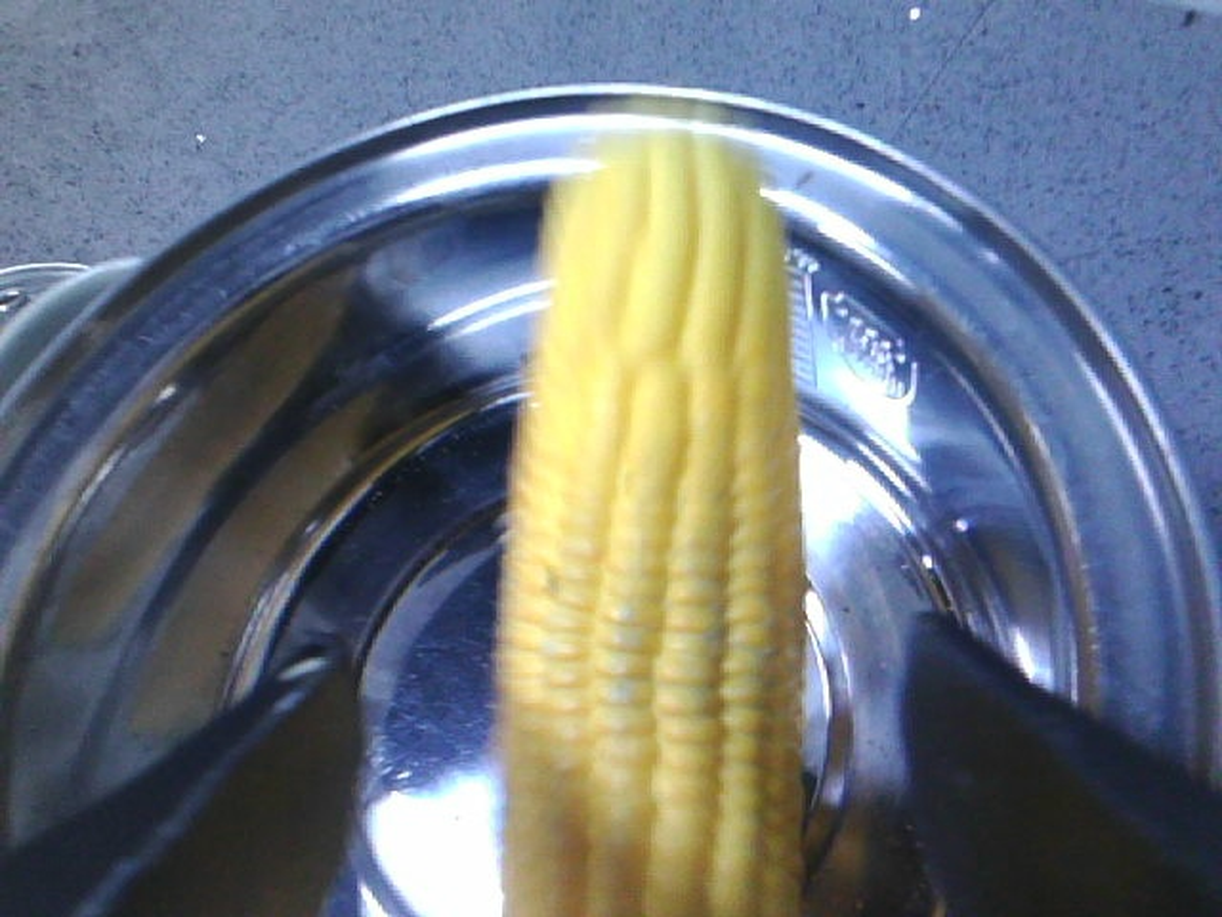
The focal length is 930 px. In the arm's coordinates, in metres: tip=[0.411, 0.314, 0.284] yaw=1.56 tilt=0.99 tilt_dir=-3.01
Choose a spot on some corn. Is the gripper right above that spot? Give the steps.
Corn: at (652, 635)
Where the gripper would land: (637, 712)
Error right in the picture ~ 0.003 m
Error up in the picture ~ 0.010 m
Picture right, in the arm's axes = (cos(yaw), sin(yaw)) = (cos(1.56), sin(1.56)) = (0.011, 1.000)
Picture up, in the arm's axes = (-sin(yaw), cos(yaw)) = (-1.000, 0.011)
Move = error right * picture right + error up * picture up = 0.003 * (0.011, 1.000) + 0.010 * (-1.000, 0.011) = (-0.010, 0.003) m
Goal = tip + move = (0.411, 0.314) + (-0.010, 0.003) = (0.401, 0.317) m
Length of the move = sqrt((-0.010)**2 + 0.003**2) = 0.010 m
Lined up (within 0.02 m)? 0.010 < 0.02, so yes
